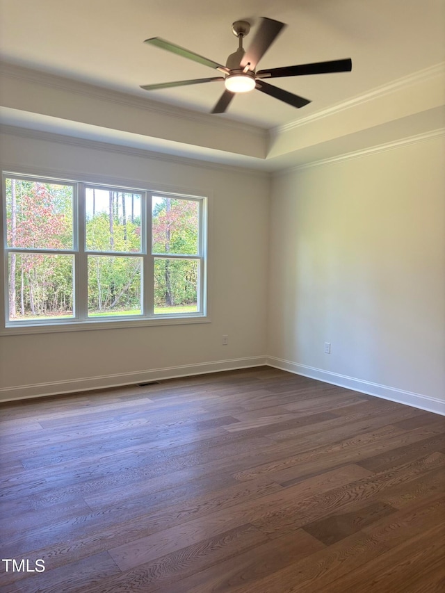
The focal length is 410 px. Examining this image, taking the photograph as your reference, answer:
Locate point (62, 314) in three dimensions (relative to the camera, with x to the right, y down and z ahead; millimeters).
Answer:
(-1706, 192, 4352)

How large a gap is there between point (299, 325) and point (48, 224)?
3.21m

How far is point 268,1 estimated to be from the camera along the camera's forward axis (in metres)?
2.53

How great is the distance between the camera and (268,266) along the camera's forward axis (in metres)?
5.79

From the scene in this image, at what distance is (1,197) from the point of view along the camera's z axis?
3.95 meters

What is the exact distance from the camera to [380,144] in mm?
4211

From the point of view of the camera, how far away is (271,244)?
574cm

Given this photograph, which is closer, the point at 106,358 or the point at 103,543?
the point at 103,543

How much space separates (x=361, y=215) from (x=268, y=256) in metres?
1.58

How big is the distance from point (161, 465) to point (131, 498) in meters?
0.42

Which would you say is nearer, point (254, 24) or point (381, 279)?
point (254, 24)

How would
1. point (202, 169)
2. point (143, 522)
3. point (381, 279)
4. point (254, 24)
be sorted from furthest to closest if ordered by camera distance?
point (202, 169) > point (381, 279) > point (254, 24) > point (143, 522)

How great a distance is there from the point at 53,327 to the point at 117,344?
73 cm

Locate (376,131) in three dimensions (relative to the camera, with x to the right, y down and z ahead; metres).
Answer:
(1.45, -1.55, 3.84)

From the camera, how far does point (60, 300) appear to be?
433cm

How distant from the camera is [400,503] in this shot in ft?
7.63

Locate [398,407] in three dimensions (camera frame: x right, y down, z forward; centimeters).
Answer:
(172, 109, 400)

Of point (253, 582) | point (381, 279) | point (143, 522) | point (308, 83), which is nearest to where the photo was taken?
point (253, 582)

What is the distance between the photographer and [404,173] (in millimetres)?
4070

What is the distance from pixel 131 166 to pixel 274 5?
2.47 meters

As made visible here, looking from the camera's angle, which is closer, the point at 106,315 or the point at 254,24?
the point at 254,24

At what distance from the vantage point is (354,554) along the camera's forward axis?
190cm

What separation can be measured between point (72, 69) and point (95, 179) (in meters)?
1.17
